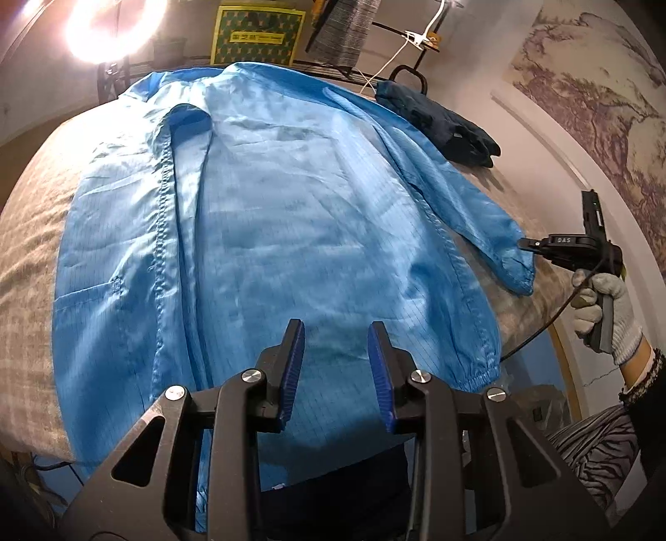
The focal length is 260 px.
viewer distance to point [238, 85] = 379 millimetres.
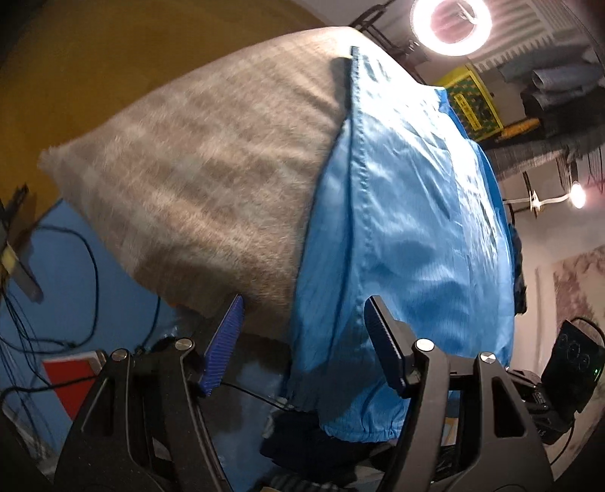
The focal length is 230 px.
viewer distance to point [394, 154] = 209 millimetres.
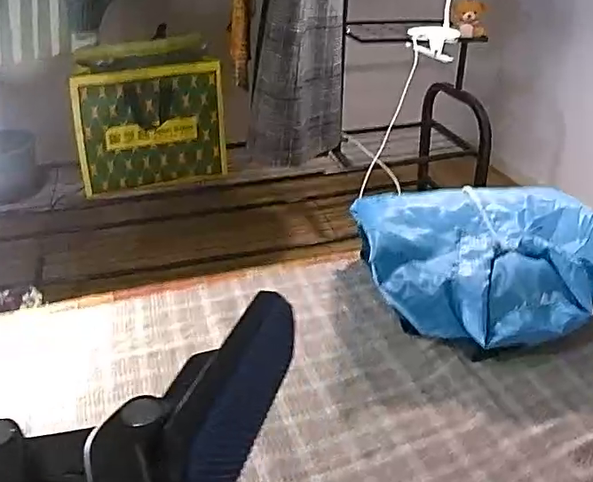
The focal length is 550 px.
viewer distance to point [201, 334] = 682 millimetres.
